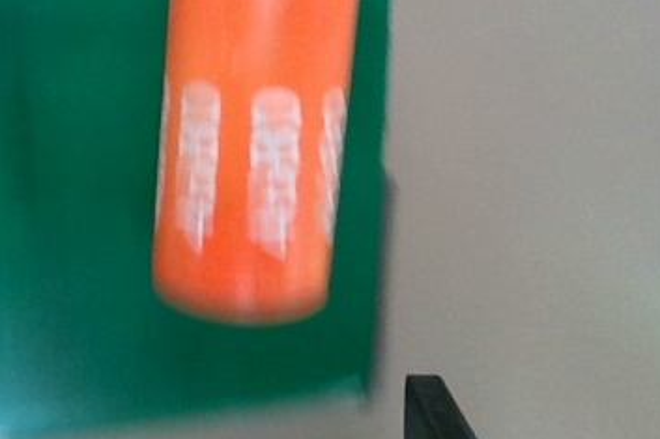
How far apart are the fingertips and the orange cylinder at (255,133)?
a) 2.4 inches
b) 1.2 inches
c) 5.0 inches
a
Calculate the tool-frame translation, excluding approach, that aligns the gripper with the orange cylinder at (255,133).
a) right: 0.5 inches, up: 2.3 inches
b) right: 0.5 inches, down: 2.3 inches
a
